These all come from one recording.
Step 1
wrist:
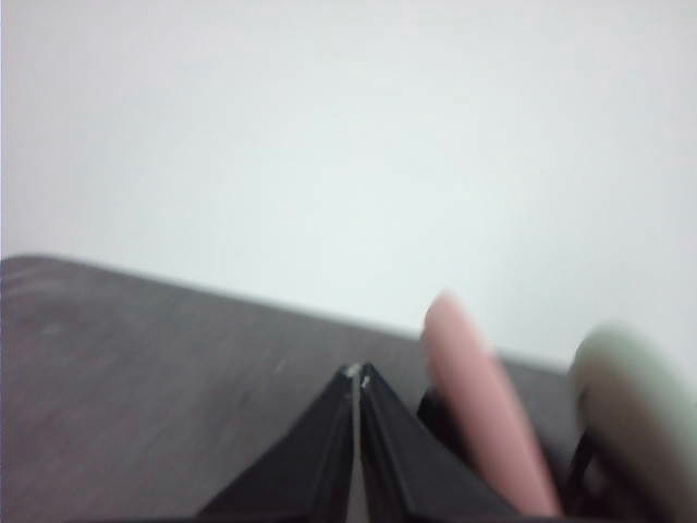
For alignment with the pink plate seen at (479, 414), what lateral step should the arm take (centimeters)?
Best guess: 7.2 cm right.
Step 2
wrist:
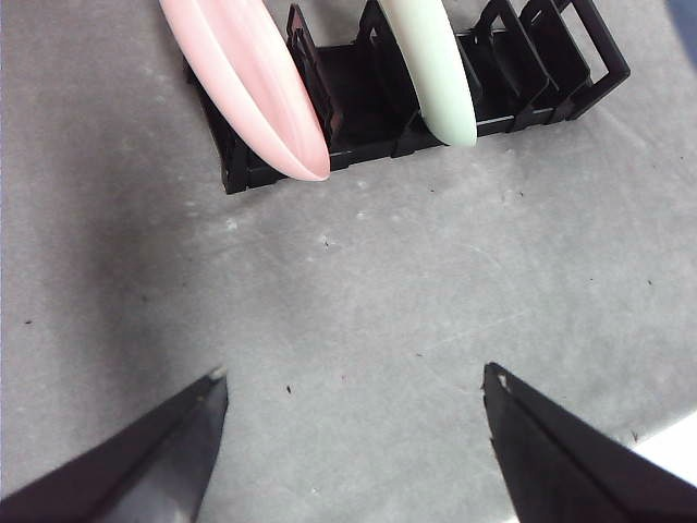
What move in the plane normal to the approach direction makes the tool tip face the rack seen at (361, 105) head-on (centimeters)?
Slide 0.3 cm right and 4.7 cm up.
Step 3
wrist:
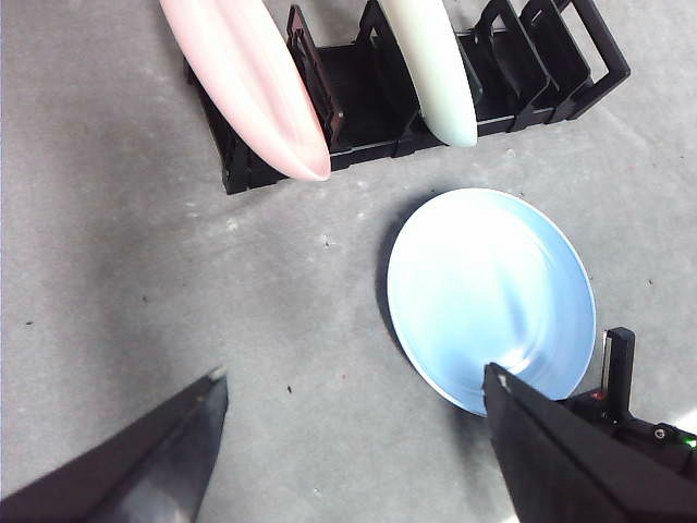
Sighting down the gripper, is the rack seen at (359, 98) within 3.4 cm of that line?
No
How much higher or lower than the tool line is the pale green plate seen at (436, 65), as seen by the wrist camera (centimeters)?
Just 7.8 cm up.
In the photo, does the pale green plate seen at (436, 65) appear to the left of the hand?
No
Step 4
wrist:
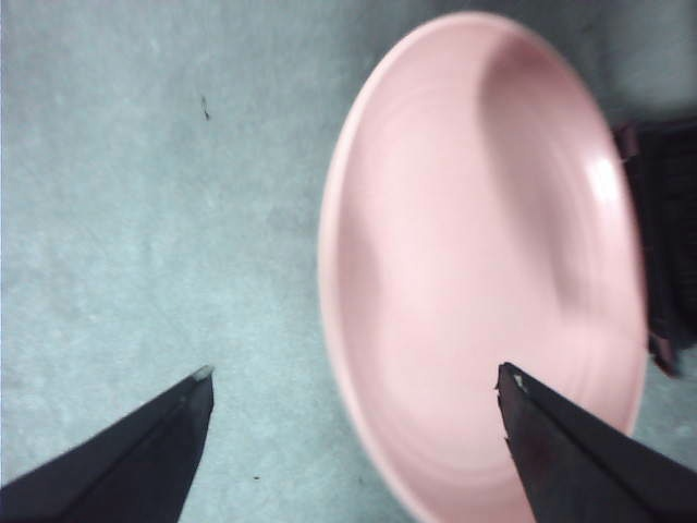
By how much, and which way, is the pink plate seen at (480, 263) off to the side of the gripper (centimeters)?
5.9 cm right, roughly.
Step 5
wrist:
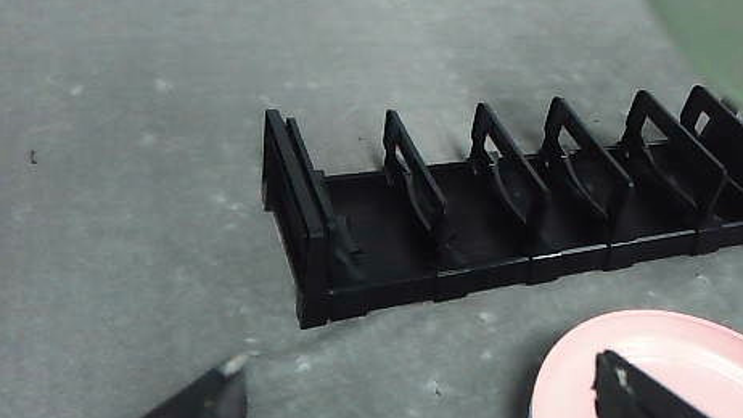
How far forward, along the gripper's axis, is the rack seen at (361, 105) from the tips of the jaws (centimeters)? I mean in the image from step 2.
Estimated 37.6 cm.
